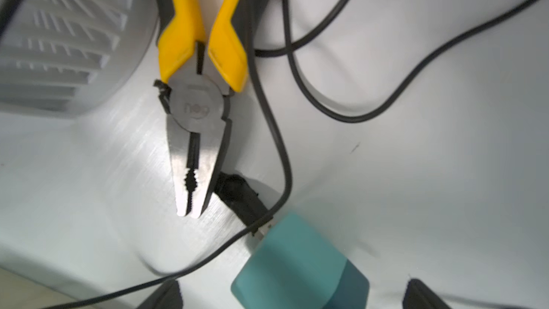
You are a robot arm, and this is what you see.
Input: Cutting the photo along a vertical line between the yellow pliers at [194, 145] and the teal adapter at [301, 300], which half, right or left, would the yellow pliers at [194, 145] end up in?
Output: left
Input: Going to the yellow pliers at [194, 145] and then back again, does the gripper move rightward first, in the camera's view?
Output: no
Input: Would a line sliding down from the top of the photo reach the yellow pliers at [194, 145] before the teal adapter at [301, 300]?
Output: yes
